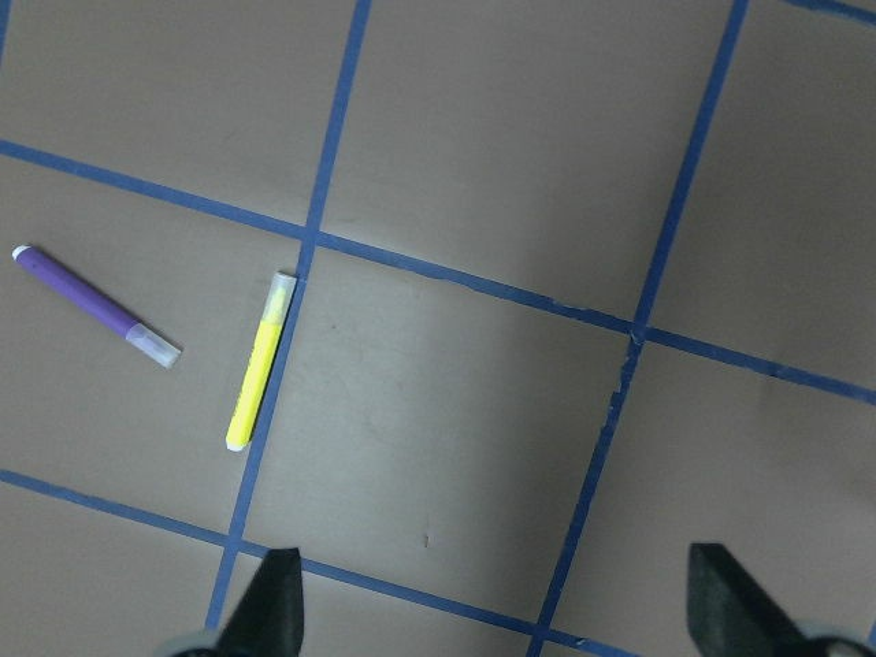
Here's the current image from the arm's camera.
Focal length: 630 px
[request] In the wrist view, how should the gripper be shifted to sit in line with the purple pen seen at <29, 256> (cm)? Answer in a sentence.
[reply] It needs 30.4 cm left and 7.7 cm up.
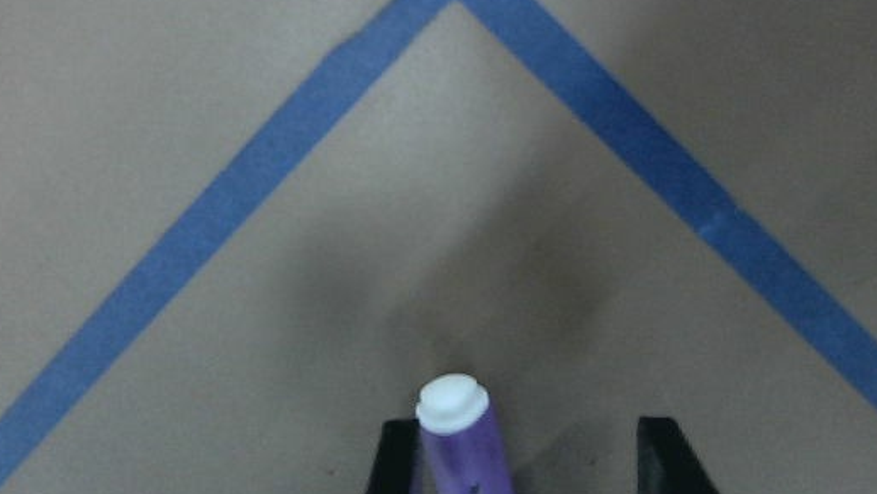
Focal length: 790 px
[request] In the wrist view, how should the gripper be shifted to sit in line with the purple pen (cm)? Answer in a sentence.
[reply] It needs 1.4 cm left and 0.7 cm up.
